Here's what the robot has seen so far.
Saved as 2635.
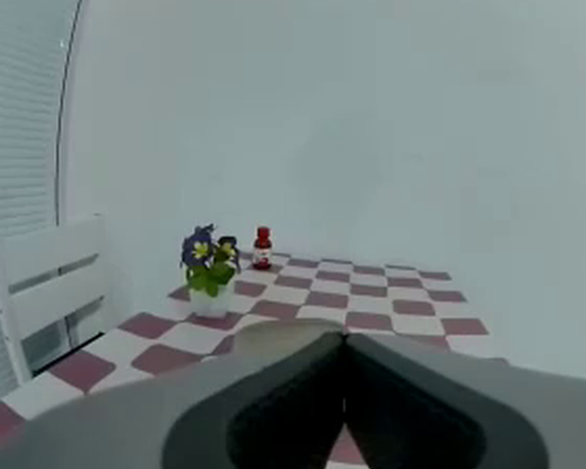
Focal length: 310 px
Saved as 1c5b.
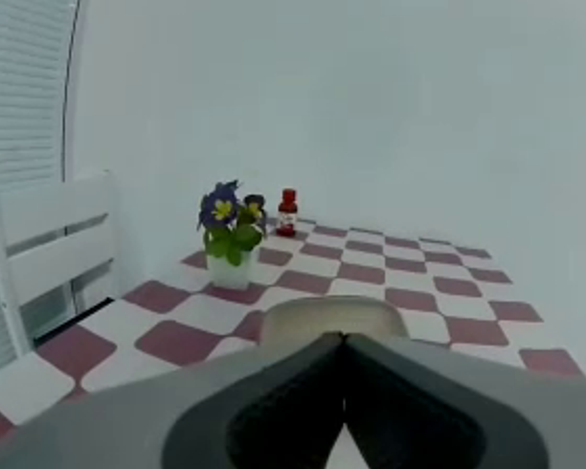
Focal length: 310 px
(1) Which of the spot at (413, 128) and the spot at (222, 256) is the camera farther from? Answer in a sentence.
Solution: Between the spot at (413, 128) and the spot at (222, 256), the greater distance from the camera belongs to the spot at (413, 128).
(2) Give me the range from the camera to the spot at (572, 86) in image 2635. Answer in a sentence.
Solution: From the lens, the spot at (572, 86) in image 2635 is about 25.6 inches away.
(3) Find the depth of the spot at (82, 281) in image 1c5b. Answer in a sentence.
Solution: The z-distance from the camera to the spot at (82, 281) in image 1c5b is 32.0 inches.
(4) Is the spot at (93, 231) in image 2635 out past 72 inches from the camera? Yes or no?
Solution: no
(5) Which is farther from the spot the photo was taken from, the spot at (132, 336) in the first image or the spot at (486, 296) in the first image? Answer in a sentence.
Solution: Depth comparison of the spot at (132, 336) in the first image and the spot at (486, 296) in the first image: the farther is the spot at (486, 296) in the first image.
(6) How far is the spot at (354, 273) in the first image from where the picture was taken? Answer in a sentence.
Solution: Judging by eye, the spot at (354, 273) in the first image is 31.9 inches from the camera.
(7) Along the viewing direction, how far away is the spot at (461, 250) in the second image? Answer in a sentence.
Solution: The estimated depth of the spot at (461, 250) in the second image from the camera is 27.9 inches.
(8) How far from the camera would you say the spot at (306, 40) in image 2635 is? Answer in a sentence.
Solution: The depth of the spot at (306, 40) in image 2635 is 31.3 inches.
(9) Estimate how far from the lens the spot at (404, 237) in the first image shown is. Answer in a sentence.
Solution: The depth of the spot at (404, 237) in the first image shown is 33.6 inches.
